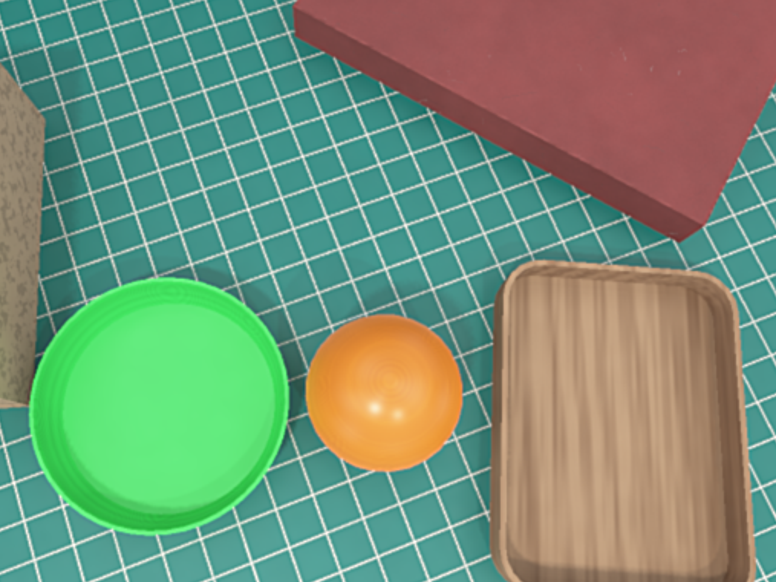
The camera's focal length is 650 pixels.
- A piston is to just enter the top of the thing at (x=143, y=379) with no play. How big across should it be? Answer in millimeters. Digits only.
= 108
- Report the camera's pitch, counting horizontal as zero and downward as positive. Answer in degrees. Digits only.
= 73
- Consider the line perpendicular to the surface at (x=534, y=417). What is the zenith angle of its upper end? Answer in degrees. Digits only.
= 0
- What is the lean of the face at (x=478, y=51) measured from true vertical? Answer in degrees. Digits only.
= 90
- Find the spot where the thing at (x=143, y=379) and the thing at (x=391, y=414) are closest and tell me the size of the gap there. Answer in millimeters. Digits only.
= 10
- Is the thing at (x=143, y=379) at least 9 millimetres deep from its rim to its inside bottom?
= yes
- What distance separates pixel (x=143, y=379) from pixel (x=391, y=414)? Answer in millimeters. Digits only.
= 125
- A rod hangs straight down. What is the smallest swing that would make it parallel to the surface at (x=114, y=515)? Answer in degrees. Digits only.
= 20
